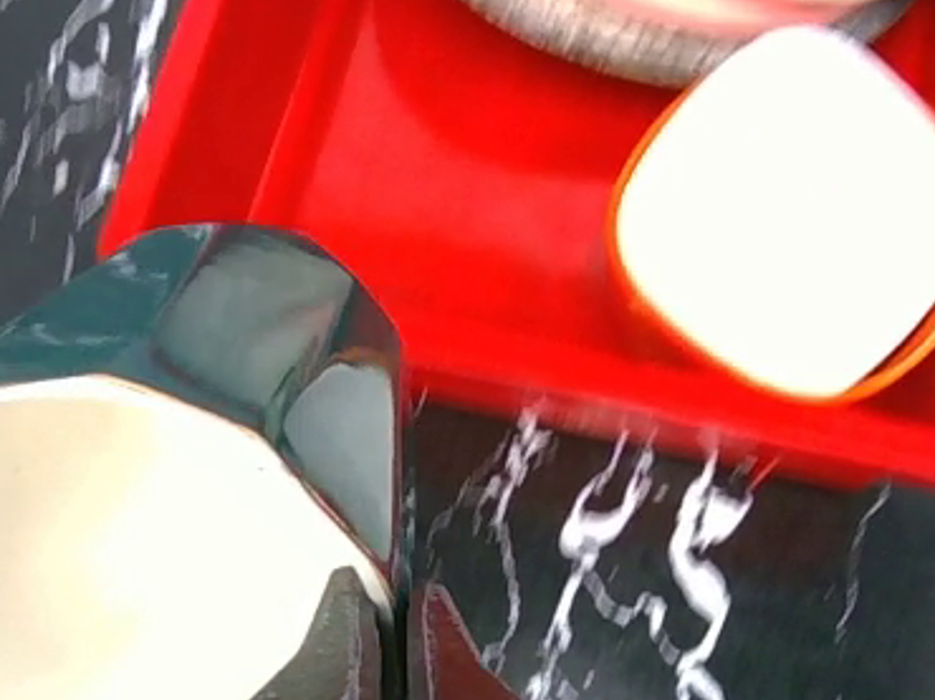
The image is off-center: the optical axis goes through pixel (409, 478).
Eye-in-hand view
Query: quick one: x, y, z of the dark green mug from the camera in centimeters? axes x right, y down, z forward.
Result: (-4.6, 1.2, 15.1)
